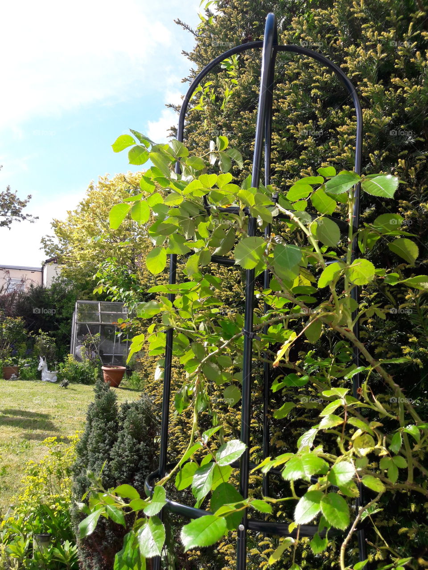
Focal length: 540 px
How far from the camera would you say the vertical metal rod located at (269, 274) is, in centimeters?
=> 174.4
